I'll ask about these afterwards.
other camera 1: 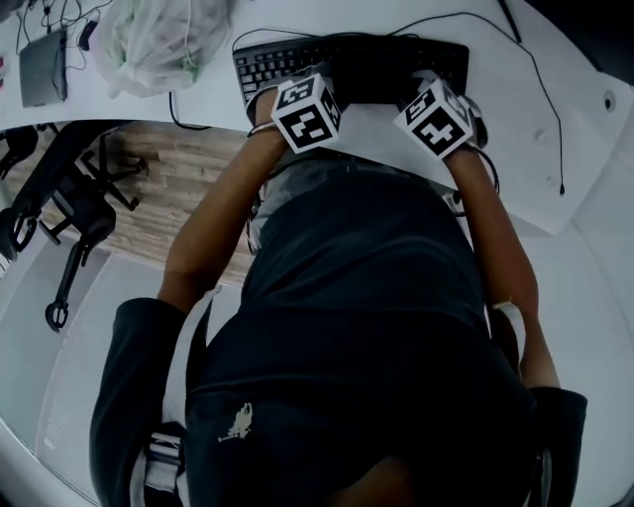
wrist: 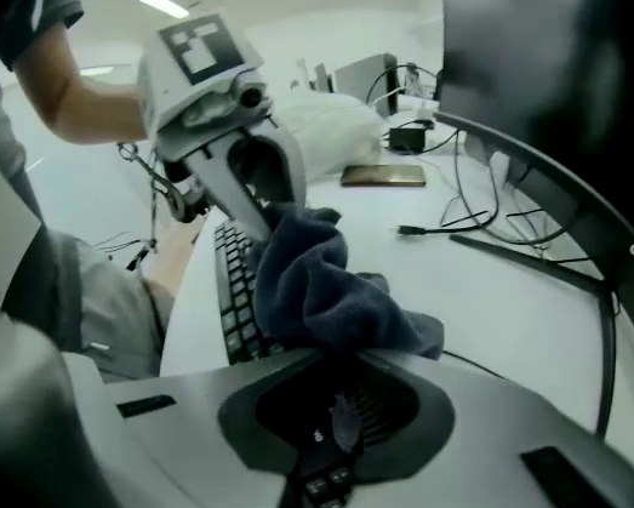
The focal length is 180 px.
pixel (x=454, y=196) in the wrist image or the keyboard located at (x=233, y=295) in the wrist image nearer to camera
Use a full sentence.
The nearer to the camera, of pixel (x=454, y=196) in the wrist image and the keyboard located at (x=233, y=295) in the wrist image, is the keyboard located at (x=233, y=295) in the wrist image.
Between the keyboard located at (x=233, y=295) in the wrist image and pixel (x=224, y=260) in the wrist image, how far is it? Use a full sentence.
The distance separating pixel (x=224, y=260) in the wrist image and the keyboard located at (x=233, y=295) in the wrist image is roughly 2.7 inches.
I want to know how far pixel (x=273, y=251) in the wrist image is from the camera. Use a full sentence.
Pixel (x=273, y=251) in the wrist image sits 5.1 inches from the camera.
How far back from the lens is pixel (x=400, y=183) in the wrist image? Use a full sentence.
Looking through the camera, pixel (x=400, y=183) in the wrist image is about 11.2 inches away.
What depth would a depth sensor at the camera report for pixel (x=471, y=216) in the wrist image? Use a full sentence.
Pixel (x=471, y=216) in the wrist image appears at a camera distance of 7.9 inches.
